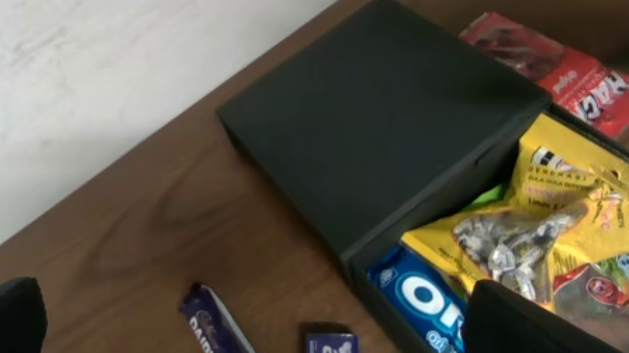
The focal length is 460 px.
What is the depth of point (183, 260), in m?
0.428
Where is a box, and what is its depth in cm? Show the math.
Position in the image: (379, 127)
Edge pixels: (334, 255), (540, 88)
Size in the image = √((540 − 334)² + (255 − 88)²) = 265 px
Physical size ≈ 20.1 cm
Depth = focal length × physical size ÷ size in the image = 460 × 20.1 ÷ 265 = 34.9 cm
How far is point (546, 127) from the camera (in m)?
0.339
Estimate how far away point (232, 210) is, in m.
0.445
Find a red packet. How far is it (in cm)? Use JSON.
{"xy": [604, 96], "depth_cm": 39.3}
